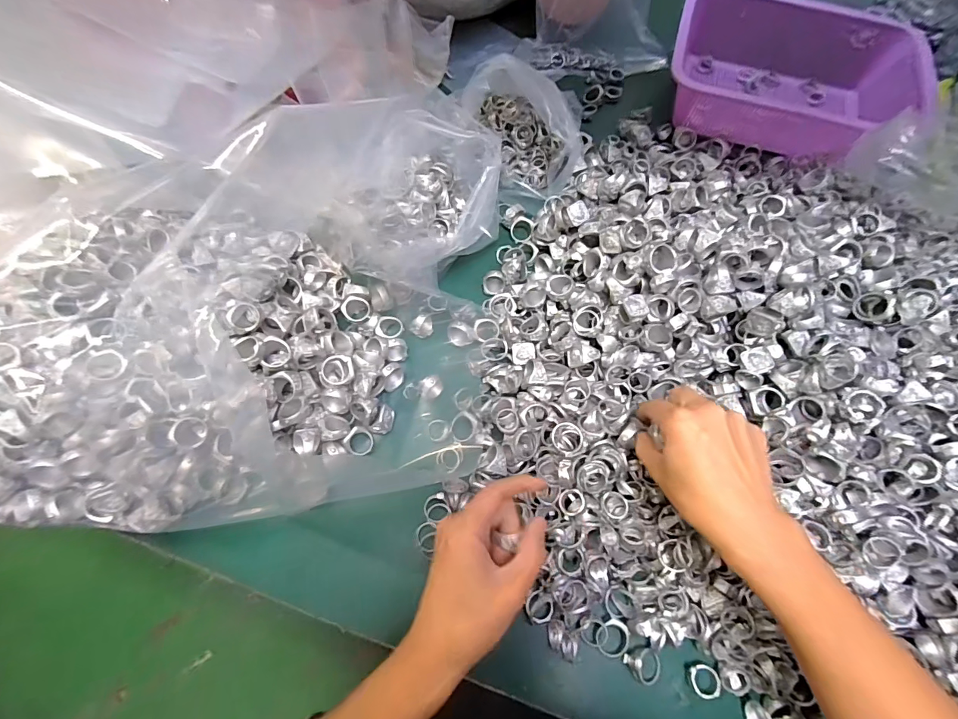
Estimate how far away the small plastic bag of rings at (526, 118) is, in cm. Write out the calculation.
Edge pixels: (492, 57), (554, 194)
Physical size ~ 16.6 cm
Apparent size = sqrt((554 - 492)**2 + (194 - 57)**2) = 150 px
Focal length ~ 440 px
Distance = focal length * physical size / apparent size = 440 * 16.6 / 150 = 48.7 cm
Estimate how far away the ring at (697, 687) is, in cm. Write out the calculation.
Edge pixels: (705, 663), (705, 700)
Physical size ~ 2.7 cm
Apparent size = 700 - 663 = 37 px
Distance = focal length * physical size / apparent size = 440 * 2.7 / 37 = 32.1 cm
